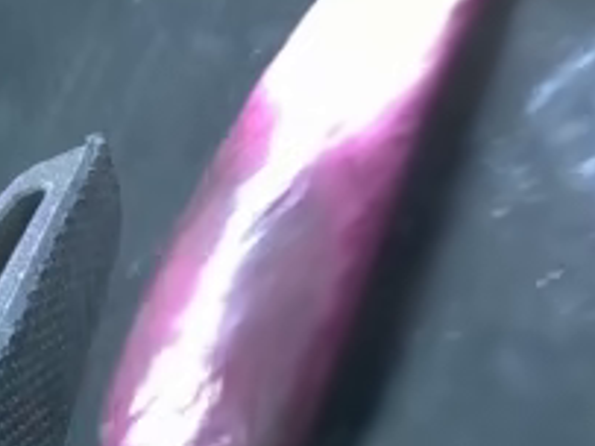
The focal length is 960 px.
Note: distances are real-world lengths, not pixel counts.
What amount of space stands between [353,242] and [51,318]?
0.095 meters

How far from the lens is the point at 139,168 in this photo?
24.3 centimetres

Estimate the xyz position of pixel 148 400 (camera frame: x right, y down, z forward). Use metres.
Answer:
(-0.029, 0.036, 0.195)

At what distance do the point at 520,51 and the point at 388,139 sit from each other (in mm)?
44

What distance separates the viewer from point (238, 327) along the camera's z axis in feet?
0.627

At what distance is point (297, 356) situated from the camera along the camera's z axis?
19.3 cm

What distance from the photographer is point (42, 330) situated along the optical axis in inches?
4.16

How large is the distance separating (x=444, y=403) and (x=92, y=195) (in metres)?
0.115

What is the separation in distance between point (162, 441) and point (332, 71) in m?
0.082

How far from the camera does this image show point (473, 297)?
21.2 cm

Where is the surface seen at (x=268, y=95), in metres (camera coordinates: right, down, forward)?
(-0.006, -0.026, 0.199)

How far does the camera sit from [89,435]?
0.240 metres

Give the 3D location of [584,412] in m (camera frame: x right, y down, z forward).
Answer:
(0.063, 0.041, 0.201)

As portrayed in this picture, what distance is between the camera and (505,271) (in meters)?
0.210

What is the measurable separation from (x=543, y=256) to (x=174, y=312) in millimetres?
81

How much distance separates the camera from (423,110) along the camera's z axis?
0.198m

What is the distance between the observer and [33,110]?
0.255 metres

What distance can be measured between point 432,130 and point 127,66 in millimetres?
81
